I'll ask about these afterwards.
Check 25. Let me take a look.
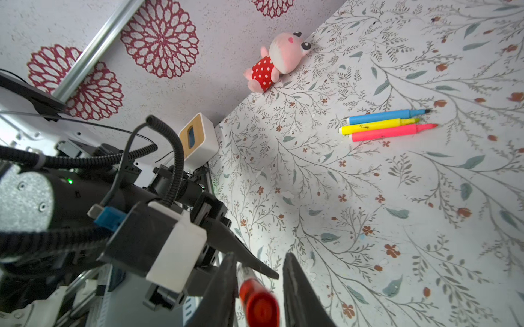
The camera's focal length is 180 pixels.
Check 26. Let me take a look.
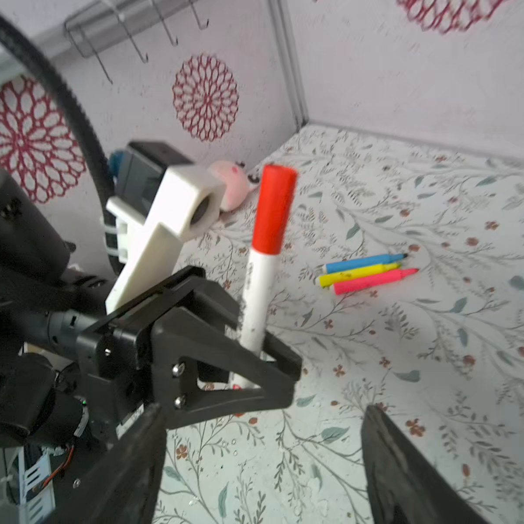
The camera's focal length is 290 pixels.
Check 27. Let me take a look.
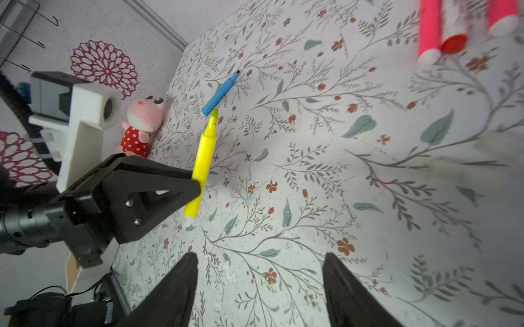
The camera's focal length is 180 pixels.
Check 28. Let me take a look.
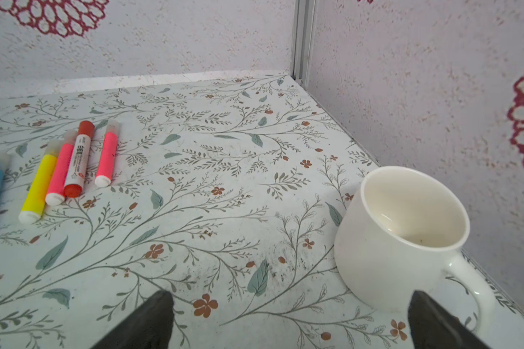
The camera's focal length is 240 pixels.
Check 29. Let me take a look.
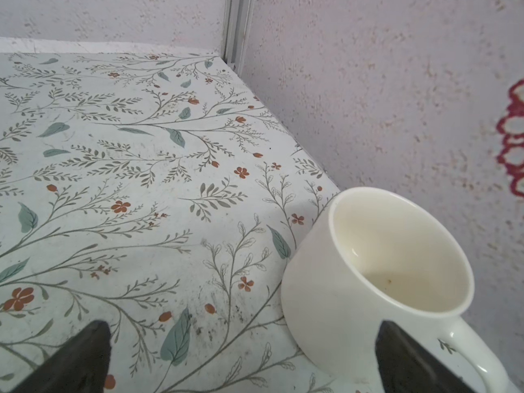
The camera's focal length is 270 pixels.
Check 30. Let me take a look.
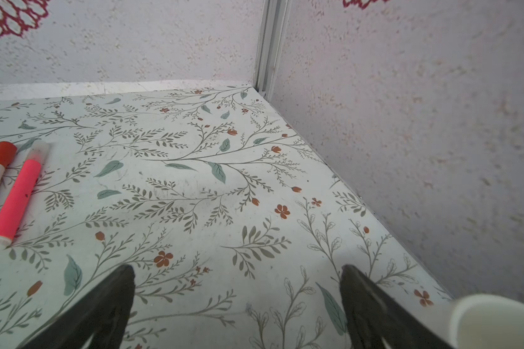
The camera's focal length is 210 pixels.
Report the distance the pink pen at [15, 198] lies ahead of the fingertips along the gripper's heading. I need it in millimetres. 101mm
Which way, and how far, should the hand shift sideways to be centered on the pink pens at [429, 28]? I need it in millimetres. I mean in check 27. 161mm right
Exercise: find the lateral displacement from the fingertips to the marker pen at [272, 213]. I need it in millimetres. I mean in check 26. 5mm right
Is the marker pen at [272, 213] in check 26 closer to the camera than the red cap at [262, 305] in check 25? no
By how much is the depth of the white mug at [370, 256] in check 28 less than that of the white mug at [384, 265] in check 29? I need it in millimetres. 29mm
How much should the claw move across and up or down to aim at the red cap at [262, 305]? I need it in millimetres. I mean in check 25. 2mm right, then 10mm down
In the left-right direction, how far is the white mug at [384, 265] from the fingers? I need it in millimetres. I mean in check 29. 111mm right
